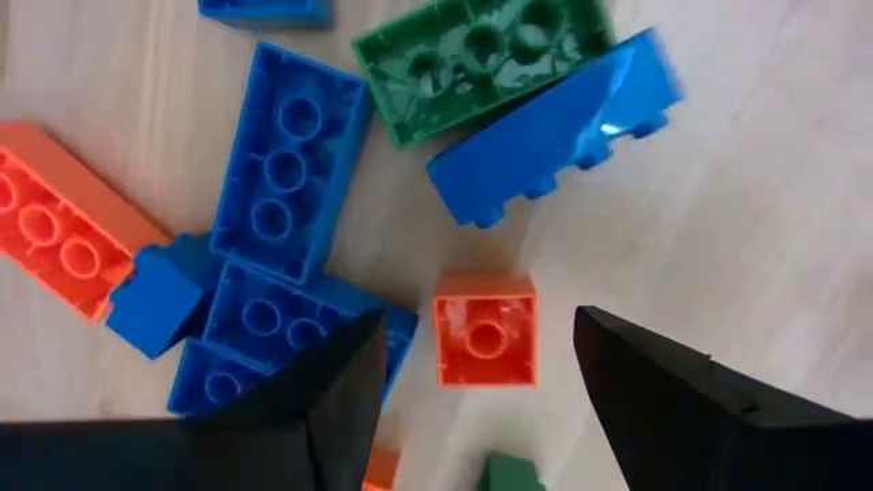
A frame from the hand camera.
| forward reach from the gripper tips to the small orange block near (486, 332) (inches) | 1 |
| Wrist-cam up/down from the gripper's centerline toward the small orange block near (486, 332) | down |
